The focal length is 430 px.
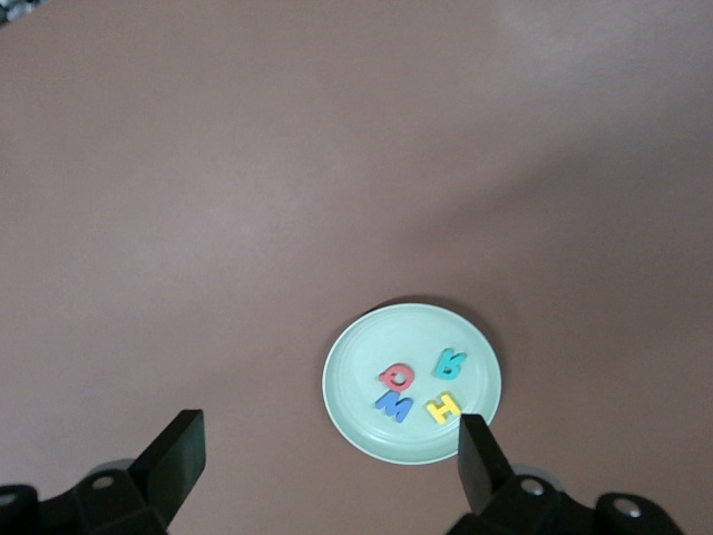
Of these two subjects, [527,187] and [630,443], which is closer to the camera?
[527,187]

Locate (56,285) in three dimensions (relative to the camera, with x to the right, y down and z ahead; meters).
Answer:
(-0.361, 0.016, 0.508)

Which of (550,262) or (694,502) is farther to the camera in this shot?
(694,502)

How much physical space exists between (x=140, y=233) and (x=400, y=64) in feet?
1.112

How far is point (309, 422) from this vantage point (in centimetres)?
53.2

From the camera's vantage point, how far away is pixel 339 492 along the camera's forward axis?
552 millimetres

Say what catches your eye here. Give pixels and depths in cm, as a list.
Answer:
- teal letter [449,363]: 49.4 cm
- mint green plate [357,390]: 51.4 cm

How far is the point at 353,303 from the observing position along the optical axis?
49.5 cm

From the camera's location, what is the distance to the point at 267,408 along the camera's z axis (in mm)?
531

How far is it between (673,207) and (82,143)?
2.097 ft

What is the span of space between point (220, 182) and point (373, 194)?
0.553ft

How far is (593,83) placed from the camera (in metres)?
0.430

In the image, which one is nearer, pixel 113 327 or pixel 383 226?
pixel 383 226

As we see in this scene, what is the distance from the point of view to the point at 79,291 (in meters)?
0.508

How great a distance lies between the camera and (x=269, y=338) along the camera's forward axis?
51.0 cm

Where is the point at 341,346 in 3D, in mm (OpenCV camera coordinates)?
(-21, 84, 495)

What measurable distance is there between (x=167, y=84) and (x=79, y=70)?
9.5cm

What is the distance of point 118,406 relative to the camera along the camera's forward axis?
54.1 cm
